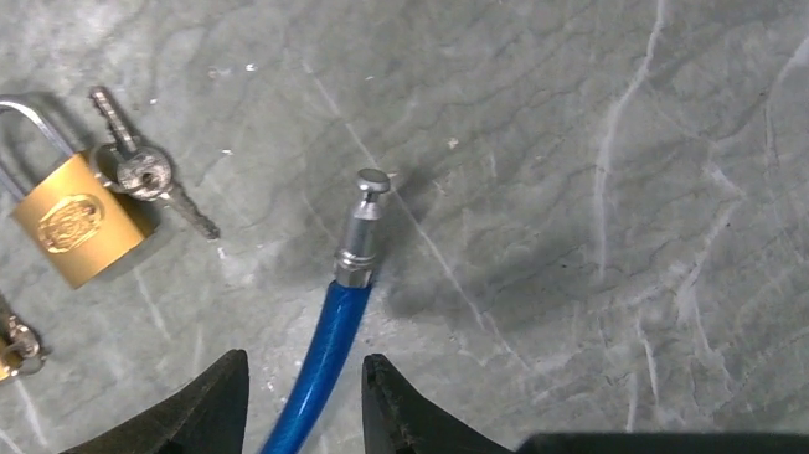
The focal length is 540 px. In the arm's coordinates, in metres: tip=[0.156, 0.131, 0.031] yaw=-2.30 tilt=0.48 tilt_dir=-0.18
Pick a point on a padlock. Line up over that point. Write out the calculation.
Padlock: at (78, 223)
Where the gripper would land: (323, 333)
Error right in the picture ≈ -0.075 m
Error up in the picture ≈ 0.030 m
Picture right, in the arm's axes = (cos(yaw), sin(yaw)) = (cos(-2.30), sin(-2.30)) = (-0.666, -0.746)
Picture up, in the arm's axes = (-sin(yaw), cos(yaw)) = (0.746, -0.666)
Move = error right × picture right + error up × picture up = -0.075 × (-0.666, -0.746) + 0.030 × (0.746, -0.666) = (0.072, 0.036) m
Target = tip + move = (0.156, 0.131) + (0.072, 0.036) = (0.228, 0.167) m
Distance to move = √(0.072² + 0.036²) = 0.080 m
Already lined up (within 0.02 m)? 0.080 ≥ 0.02, so no
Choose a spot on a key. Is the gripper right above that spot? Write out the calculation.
Key: at (148, 182)
Where the gripper would land: (323, 333)
Error right in the picture ≈ -0.054 m
Error up in the picture ≈ 0.041 m
Picture right, in the arm's axes = (cos(yaw), sin(yaw)) = (cos(-2.30), sin(-2.30)) = (-0.666, -0.746)
Picture up, in the arm's axes = (-sin(yaw), cos(yaw)) = (0.746, -0.666)
Move = error right × picture right + error up × picture up = -0.054 × (-0.666, -0.746) + 0.041 × (0.746, -0.666) = (0.067, 0.013) m
Target = tip + move = (0.156, 0.131) + (0.067, 0.013) = (0.223, 0.144) m
Distance to move = √(0.067² + 0.013²) = 0.068 m
Lined up (within 0.02 m)? 0.068 ≥ 0.02, so no
